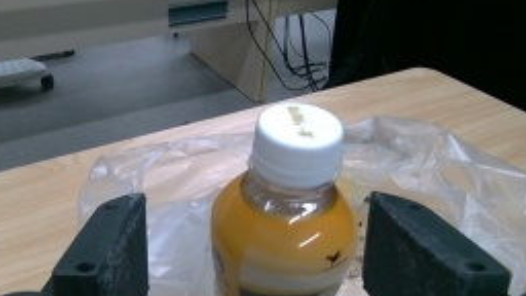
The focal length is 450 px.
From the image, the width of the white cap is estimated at 3 cm.
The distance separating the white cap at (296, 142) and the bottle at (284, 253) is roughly 4 cm.
